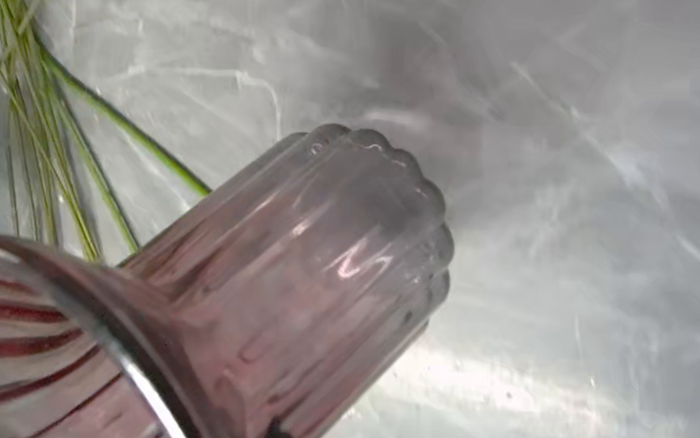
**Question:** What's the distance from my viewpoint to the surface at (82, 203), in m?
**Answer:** The depth is 0.403 m.

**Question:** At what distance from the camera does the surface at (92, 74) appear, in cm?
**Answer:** 37.9 cm from the camera.

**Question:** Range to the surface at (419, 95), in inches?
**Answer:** It's 12.4 in away.

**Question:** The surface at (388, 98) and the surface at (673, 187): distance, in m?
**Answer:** I'd say 0.136 m.

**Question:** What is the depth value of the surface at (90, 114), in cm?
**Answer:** Looks like 38.6 cm.

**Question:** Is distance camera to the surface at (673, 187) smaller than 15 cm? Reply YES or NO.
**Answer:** NO

